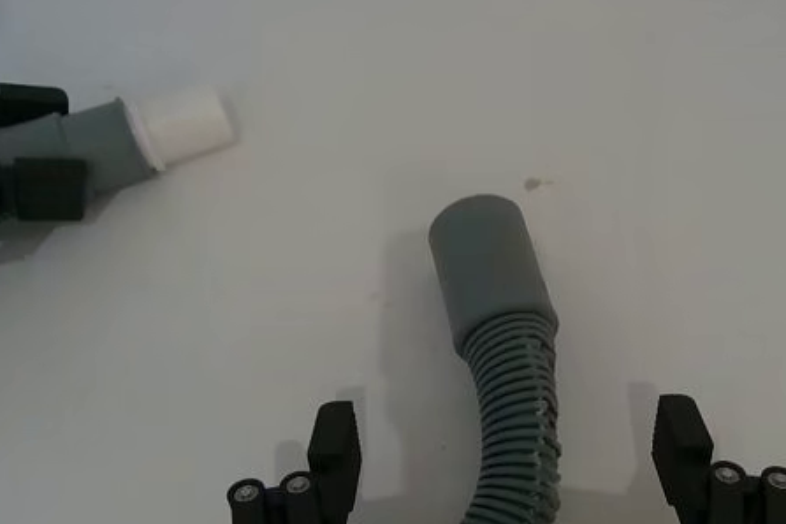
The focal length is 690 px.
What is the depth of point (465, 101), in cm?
21.2
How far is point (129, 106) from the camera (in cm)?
19.7
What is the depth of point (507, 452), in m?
0.154
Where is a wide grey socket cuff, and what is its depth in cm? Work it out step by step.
Pixel: (486, 268)
Endpoints: (438, 280), (536, 252)
Size in the image = √((536 − 438)² + (280 − 252)²) = 102 px
Physical size ≈ 2.4 cm
Distance = focal length × physical size / size in the image = 690 × 2.4 / 102 = 16.2 cm
